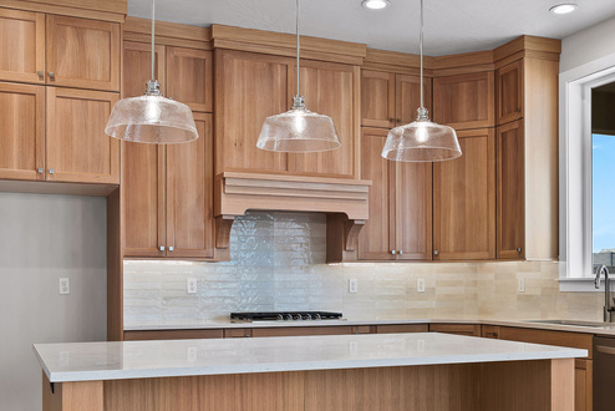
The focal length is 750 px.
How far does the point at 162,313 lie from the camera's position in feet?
16.7

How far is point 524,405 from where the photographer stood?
115 inches

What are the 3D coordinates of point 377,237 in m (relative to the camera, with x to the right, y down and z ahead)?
(0.51, 0.24, 5.48)

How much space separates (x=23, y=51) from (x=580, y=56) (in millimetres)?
3564

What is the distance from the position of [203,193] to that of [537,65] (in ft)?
8.09

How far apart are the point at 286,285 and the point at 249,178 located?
95 centimetres

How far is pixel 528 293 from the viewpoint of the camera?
5.51m

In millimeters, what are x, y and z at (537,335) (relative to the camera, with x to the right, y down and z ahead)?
(1420, 809, 4600)

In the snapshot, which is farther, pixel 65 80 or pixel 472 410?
pixel 65 80

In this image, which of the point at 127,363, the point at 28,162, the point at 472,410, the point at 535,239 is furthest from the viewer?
the point at 535,239

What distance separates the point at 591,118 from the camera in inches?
209

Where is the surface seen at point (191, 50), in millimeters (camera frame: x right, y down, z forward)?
(-770, -1006, 5101)

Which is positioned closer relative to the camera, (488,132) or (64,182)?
(64,182)

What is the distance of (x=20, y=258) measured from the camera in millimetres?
4835

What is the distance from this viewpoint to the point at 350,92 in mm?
5416

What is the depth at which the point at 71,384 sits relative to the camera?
86.6 inches

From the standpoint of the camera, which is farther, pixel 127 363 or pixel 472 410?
pixel 472 410

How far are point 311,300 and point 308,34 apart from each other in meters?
1.87

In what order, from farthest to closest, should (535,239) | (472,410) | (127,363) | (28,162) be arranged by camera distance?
(535,239), (28,162), (472,410), (127,363)

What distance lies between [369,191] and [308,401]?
2.71 m

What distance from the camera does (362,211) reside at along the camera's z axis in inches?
207

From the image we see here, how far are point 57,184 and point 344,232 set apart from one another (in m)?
1.97

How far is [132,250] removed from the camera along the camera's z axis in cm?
478
